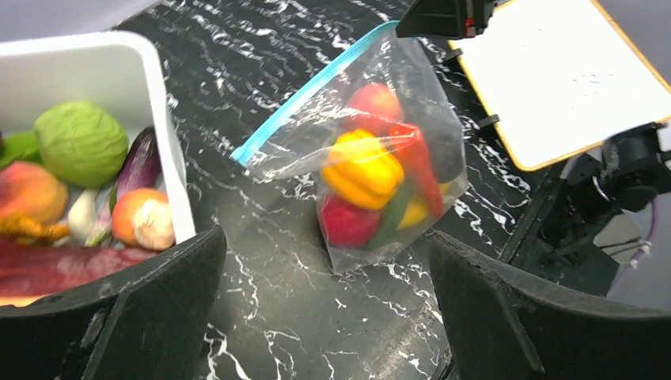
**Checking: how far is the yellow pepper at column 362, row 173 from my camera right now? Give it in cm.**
~35 centimetres

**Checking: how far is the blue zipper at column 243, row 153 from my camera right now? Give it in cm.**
~32 centimetres

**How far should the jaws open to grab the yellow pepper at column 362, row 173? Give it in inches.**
~3 inches

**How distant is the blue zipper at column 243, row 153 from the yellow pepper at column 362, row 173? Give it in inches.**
~5 inches

